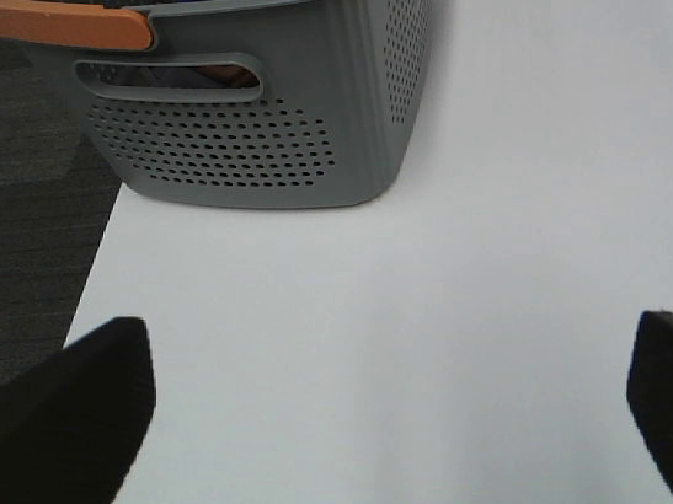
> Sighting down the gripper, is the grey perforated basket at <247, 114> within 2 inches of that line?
Nope.
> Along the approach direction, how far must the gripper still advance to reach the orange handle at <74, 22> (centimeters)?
25.0 centimeters.
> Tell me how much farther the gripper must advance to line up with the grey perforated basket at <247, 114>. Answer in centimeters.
28.1 centimeters.
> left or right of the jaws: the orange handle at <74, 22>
Left.
